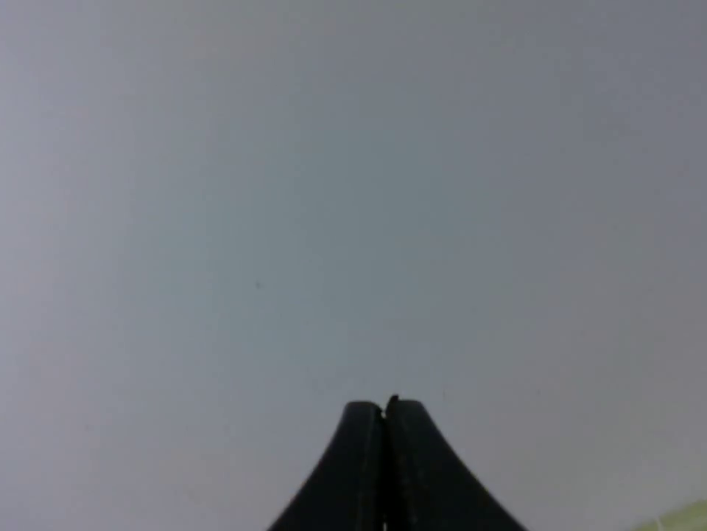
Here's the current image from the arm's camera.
From this vantage point, how far off is the point at 672,231, in cm? Digits only. 43.5
Does the point at 275,326 fall at a range of less than 60 centimetres from the camera? yep
Report the depth value at the point at 412,250. Measure in cm. Digits only. 44.5
How far does the point at 565,178 lie from the point of view of this shot, in cm? Digits only. 42.3
